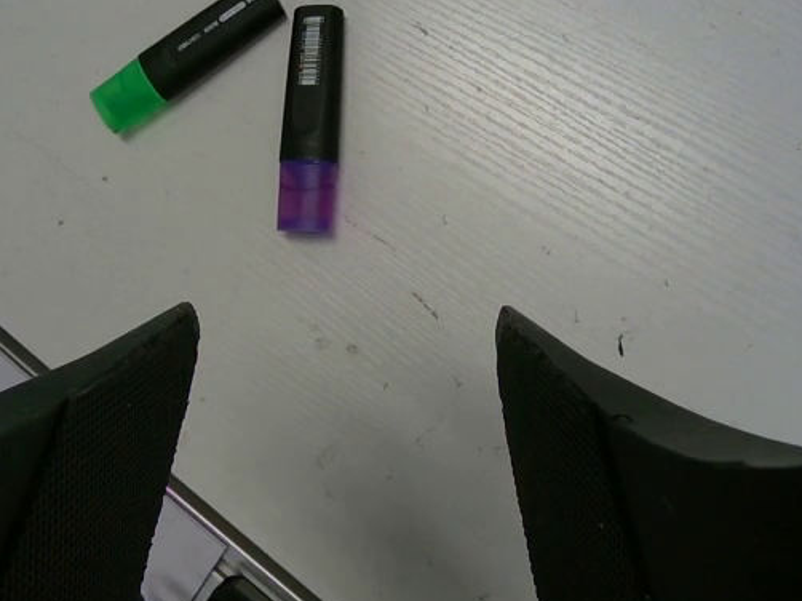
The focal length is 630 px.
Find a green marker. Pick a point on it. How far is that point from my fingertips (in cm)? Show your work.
Where the fingertips would meet: at (344, 319), depth ≈ 14.9 cm
Green marker: at (163, 72), depth ≈ 30.0 cm
Forward = object depth - fingertip depth = 30.0 - 14.9 = 15.1 cm
Right of the fingertips ≈ -9.3 cm
Down from the fingertips ≈ -10.1 cm
Total distance = sqrt(forward^2 + right^2 + down^2) = sqrt(15.1^2 + (-9.3)^2 + (-10.1)^2) = 20.4 cm
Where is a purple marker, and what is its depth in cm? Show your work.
Location: (312, 120)
Opposite edges: (305, 232), (317, 6)
Size in pixels = sqrt((317 - 305)^2 + (232 - 6)^2) = 226 px
True size ≈ 10.4 cm
Depth = focal length * true size / size in pixels = 630 * 10.4 / 226 = 29.0 cm
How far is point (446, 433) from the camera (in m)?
0.280
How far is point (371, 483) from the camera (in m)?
0.288
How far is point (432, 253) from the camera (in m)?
0.283
